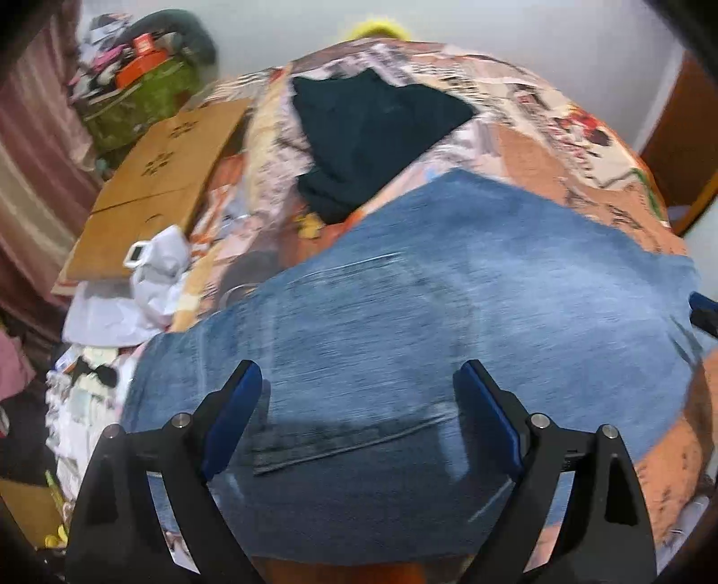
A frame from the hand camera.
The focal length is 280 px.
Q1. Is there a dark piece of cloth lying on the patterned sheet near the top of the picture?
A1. Yes, a dark cloth is lying on the patterned sheet.

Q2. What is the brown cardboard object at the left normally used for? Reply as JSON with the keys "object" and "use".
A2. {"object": "cardboard box", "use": "packing, storing or carrying things"}

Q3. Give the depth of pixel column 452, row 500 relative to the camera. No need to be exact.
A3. Pixel column 452, row 500 sits about 9 centimetres away.

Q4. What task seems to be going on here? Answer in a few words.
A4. Handling or folding clothes

